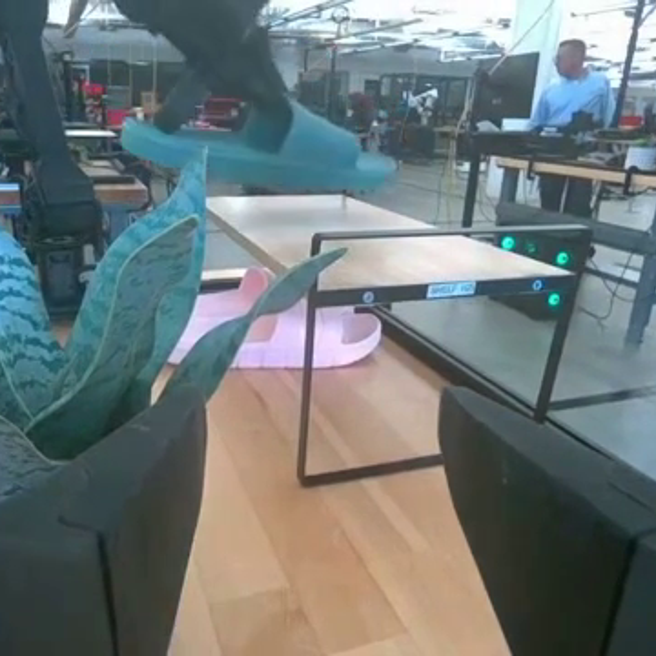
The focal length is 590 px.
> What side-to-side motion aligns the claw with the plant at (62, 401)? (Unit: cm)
That's 6.7cm to the left.
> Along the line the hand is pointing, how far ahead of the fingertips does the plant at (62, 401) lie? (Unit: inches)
Something like 1.9in.
